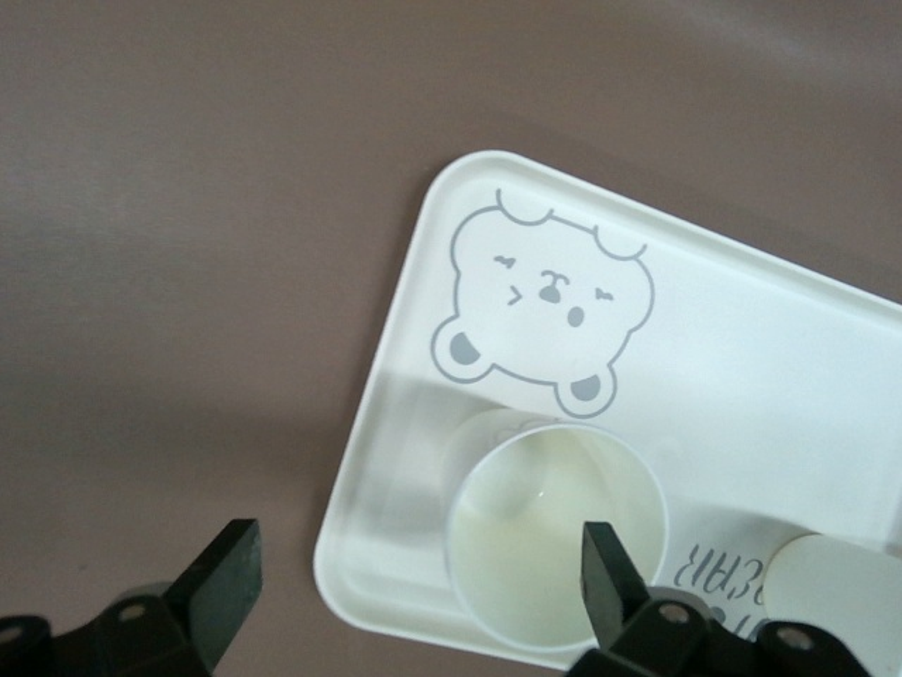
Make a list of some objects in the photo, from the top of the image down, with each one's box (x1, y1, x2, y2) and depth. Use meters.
- white tray: [314, 151, 902, 669]; 0.275 m
- white cup: [445, 410, 668, 652]; 0.254 m

